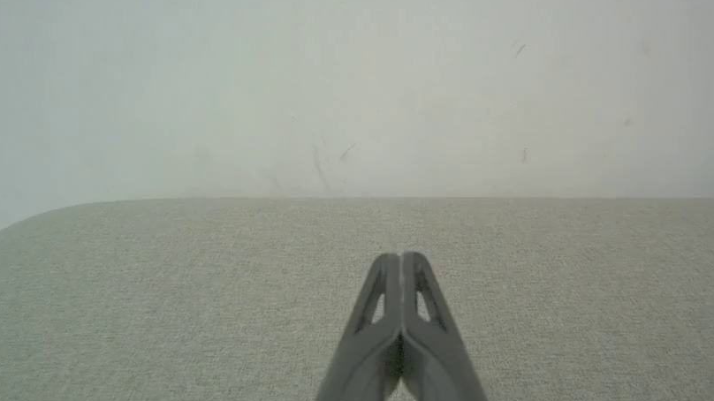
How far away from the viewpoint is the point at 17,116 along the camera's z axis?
1.835 ft

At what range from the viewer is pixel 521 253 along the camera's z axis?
324 millimetres

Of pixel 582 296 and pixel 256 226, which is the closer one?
pixel 582 296

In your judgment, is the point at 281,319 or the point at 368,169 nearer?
the point at 281,319

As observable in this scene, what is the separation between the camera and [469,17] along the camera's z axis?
18.17 inches

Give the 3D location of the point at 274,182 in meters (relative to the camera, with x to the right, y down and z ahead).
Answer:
(-0.107, -0.023, 0.587)

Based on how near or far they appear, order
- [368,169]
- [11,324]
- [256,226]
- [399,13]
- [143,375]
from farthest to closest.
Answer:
[368,169]
[399,13]
[256,226]
[11,324]
[143,375]

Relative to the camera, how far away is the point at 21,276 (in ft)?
1.133

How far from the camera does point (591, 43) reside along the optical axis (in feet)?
1.522

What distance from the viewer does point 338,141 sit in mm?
551

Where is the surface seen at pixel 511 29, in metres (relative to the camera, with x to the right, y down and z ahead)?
(0.170, -0.190, 0.464)

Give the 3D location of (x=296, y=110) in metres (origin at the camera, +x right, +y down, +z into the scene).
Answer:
(-0.072, -0.106, 0.535)

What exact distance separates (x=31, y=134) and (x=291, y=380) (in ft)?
1.723

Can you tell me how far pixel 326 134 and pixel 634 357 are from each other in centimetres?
41.3

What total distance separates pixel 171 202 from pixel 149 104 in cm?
15.0

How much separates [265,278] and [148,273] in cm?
8.6

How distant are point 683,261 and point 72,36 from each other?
0.635 m

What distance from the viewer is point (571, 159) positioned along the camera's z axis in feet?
1.774

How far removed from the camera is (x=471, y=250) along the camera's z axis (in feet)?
1.090

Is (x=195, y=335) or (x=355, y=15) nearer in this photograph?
(x=195, y=335)

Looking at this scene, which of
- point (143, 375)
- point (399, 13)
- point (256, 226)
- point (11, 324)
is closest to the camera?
point (143, 375)

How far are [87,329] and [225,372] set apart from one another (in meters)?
0.102

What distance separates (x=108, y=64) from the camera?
20.47 inches
